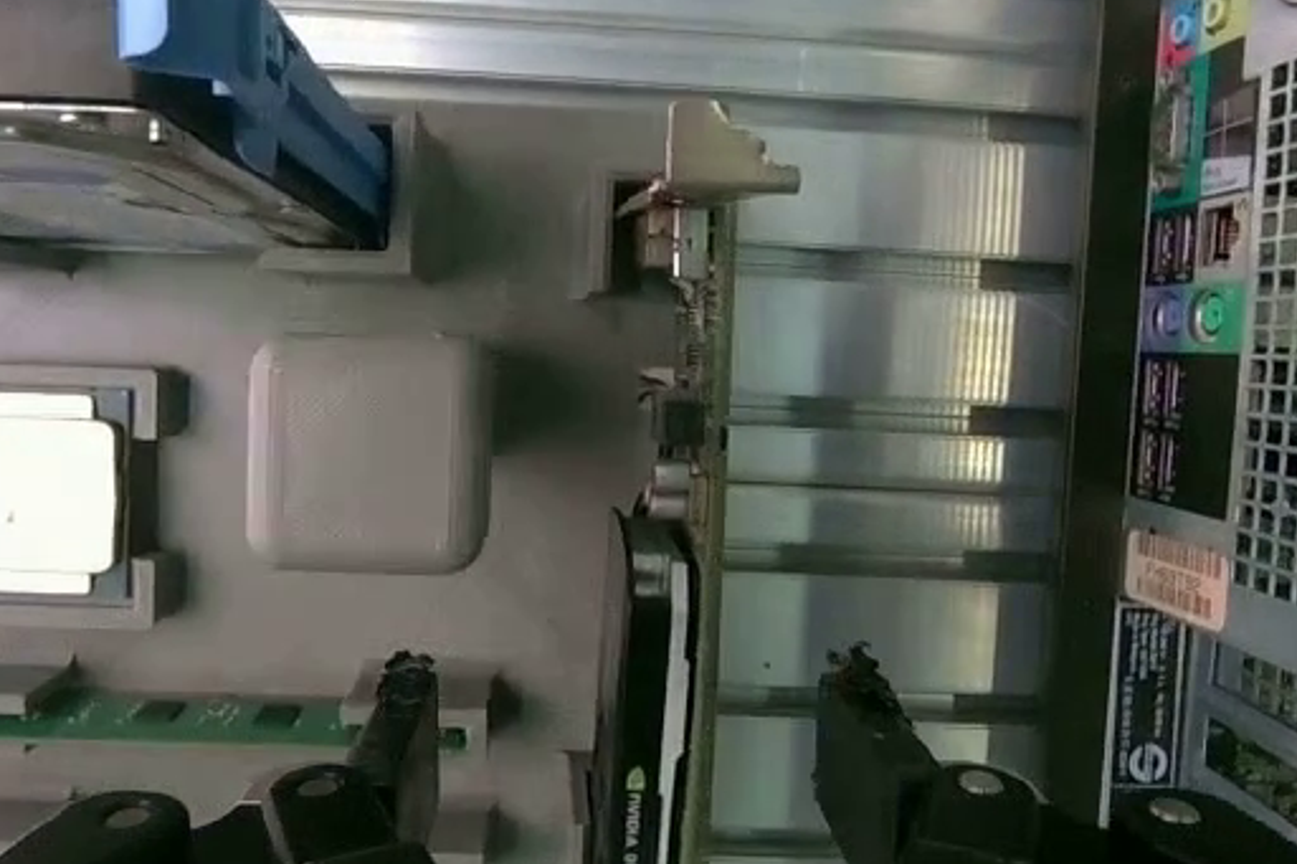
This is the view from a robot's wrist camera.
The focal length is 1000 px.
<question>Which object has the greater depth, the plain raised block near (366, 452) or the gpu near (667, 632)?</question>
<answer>The gpu</answer>
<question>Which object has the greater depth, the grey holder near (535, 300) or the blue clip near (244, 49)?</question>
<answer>The grey holder</answer>
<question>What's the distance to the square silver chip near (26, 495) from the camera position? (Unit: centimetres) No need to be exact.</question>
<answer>24 cm</answer>
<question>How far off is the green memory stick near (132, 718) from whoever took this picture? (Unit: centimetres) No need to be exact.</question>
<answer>24 cm</answer>
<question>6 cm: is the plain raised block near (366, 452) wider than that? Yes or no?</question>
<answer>No</answer>
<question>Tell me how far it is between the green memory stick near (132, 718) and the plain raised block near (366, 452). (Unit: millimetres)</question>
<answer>168 mm</answer>
